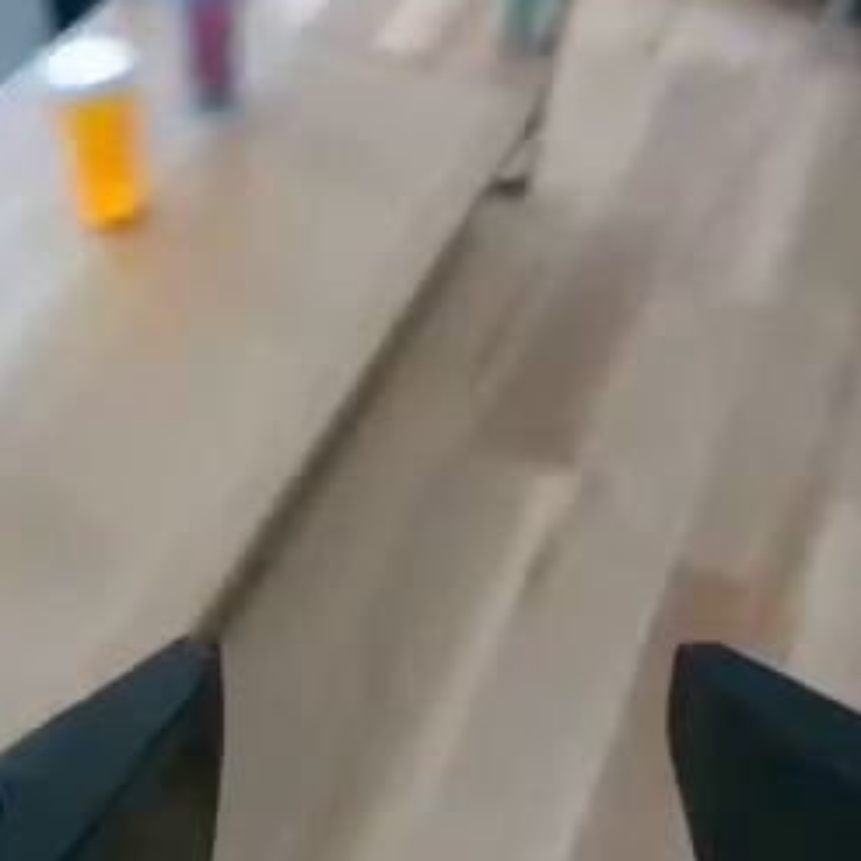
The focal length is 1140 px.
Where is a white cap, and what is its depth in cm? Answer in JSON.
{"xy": [89, 64], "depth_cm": 36.8}
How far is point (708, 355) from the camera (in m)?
0.439
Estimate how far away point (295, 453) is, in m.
0.345
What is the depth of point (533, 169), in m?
0.505
